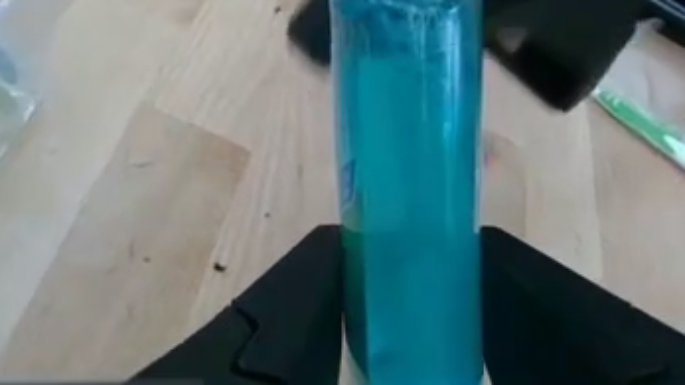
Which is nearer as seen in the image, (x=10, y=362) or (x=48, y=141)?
(x=10, y=362)

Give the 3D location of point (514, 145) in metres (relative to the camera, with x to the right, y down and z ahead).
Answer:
(0.092, -0.026, 0.342)

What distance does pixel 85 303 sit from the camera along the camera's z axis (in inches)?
8.13

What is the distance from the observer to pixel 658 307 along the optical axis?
12.73 inches

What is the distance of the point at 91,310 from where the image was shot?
0.676ft

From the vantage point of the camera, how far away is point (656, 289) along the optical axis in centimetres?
33.0

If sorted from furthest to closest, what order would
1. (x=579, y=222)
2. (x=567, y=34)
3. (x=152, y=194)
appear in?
(x=579, y=222)
(x=152, y=194)
(x=567, y=34)

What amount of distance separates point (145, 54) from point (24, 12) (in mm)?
49

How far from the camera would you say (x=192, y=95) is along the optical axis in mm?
266

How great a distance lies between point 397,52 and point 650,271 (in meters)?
0.305

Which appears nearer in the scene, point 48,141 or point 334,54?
point 334,54

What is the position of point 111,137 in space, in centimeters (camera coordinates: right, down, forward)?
(-8.7, -2.1, 24.0)

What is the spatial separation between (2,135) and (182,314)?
0.089 metres

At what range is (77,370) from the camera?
0.196 metres

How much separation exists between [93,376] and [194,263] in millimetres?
49

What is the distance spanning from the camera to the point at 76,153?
0.758 feet

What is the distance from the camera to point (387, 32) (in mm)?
79

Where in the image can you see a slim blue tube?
(399, 113)
